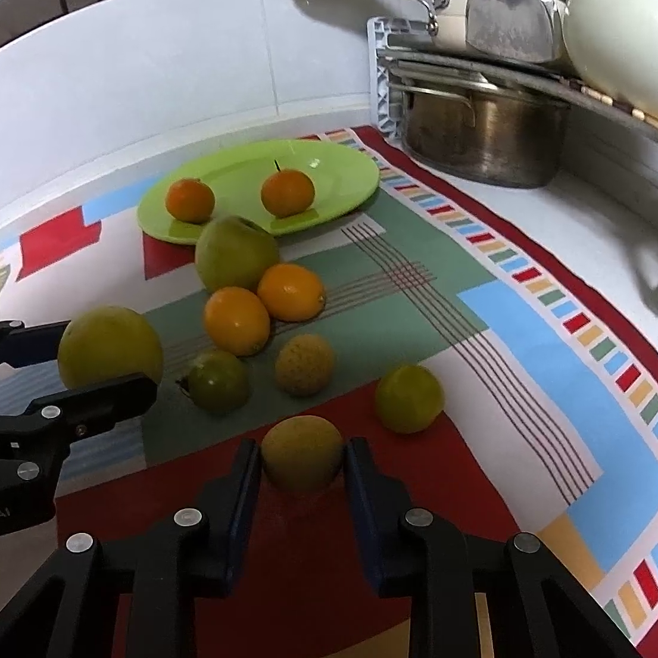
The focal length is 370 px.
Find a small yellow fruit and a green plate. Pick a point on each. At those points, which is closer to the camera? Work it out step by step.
Small yellow fruit: pixel (301, 451), depth ≈ 10.9 cm
Green plate: pixel (344, 177), depth ≈ 30.2 cm
Comparison: 10.9 < 30.2
Closer to the camera: small yellow fruit
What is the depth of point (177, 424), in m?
0.165
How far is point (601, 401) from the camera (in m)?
0.144
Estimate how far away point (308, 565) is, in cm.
11.8
